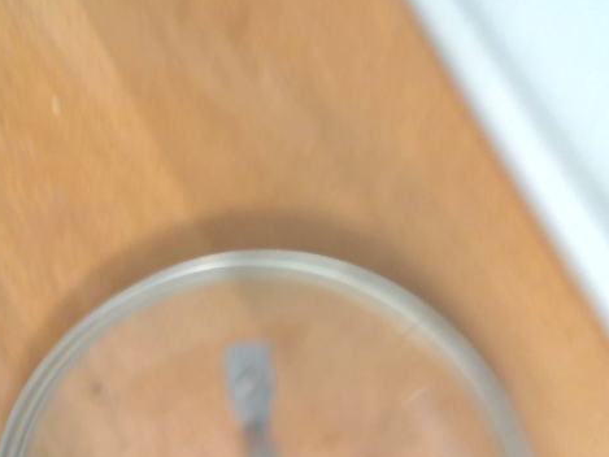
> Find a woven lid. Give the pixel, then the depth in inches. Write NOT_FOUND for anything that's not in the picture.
NOT_FOUND
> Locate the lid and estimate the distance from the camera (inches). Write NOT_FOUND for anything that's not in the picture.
column 264, row 407, 9.9 inches
